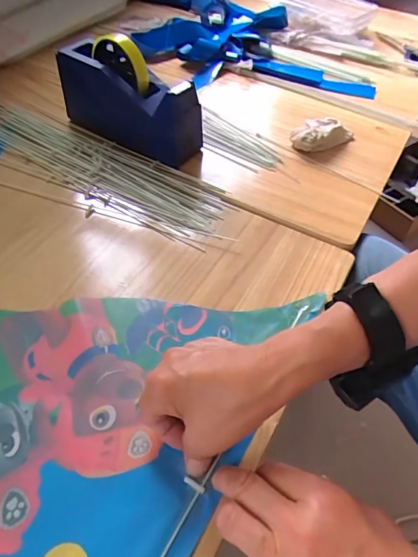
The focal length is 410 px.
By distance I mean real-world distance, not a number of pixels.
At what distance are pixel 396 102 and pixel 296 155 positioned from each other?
0.233 m

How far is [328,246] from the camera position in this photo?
1.545ft

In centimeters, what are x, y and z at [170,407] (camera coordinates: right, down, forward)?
(-2.7, 8.9, 28.4)

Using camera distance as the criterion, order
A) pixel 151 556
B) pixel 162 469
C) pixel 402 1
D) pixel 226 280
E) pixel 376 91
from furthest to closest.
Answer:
pixel 402 1, pixel 376 91, pixel 226 280, pixel 162 469, pixel 151 556

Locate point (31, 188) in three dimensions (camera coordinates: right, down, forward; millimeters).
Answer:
(-225, -114, 522)

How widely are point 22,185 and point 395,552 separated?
1.735ft

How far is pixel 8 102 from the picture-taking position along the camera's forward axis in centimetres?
62.4

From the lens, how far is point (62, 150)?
0.556 metres

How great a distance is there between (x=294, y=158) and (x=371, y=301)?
362mm

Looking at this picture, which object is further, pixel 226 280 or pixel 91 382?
pixel 226 280

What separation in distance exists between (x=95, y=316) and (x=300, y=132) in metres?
0.378

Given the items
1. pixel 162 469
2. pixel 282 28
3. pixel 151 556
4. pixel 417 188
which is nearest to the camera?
pixel 151 556

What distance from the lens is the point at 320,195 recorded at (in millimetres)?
520

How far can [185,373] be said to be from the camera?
28.4 centimetres

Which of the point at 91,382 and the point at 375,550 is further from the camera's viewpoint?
the point at 91,382

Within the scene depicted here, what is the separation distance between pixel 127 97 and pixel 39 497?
439 millimetres

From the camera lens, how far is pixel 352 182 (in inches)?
21.26

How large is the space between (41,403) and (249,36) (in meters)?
0.725

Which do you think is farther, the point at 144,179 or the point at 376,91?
the point at 376,91

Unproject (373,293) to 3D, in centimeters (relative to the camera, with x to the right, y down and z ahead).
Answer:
(10.5, 1.0, 26.3)

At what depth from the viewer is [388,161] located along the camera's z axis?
0.574m

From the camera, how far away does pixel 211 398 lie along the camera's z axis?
26.8 cm

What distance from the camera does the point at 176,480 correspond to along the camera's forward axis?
1.033 ft
